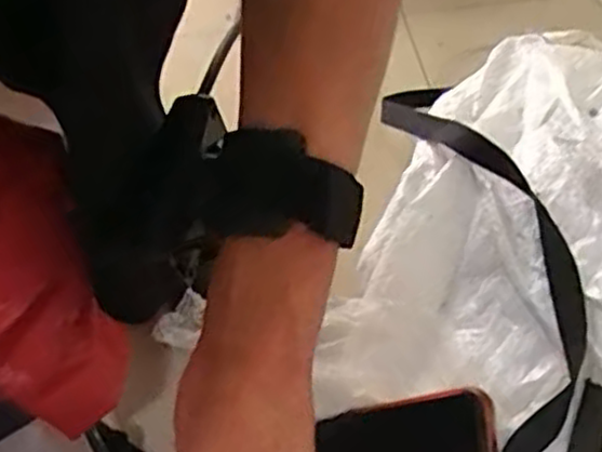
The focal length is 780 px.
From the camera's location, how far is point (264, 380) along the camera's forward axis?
0.242 metres

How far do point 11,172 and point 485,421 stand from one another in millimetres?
228

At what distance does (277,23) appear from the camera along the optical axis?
0.260 meters

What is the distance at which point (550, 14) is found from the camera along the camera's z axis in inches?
29.41

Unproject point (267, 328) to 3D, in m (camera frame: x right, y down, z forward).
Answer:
(-0.010, 0.032, 0.246)

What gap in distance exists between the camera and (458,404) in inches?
13.64

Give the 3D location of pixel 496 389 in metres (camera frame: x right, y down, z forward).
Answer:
(0.090, 0.076, 0.356)

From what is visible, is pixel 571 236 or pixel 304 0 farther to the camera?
pixel 571 236

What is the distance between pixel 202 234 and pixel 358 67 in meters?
0.081

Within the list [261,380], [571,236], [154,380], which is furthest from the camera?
[154,380]

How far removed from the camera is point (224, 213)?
278mm

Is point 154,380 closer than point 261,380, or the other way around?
point 261,380

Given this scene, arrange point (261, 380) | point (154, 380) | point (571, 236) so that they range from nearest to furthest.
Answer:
point (261, 380)
point (571, 236)
point (154, 380)

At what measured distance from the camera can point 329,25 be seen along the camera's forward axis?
0.835 ft

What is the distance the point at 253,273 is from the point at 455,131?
204 millimetres

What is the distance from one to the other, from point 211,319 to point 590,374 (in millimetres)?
175

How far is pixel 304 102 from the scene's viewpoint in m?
0.257

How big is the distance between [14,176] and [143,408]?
198mm

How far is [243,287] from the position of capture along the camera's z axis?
256 mm

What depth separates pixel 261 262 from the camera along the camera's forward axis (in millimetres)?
253

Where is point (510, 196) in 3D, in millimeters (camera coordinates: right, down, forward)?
(105, -15, 389)

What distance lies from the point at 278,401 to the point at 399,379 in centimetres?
14.2

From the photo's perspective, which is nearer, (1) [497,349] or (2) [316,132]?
(2) [316,132]
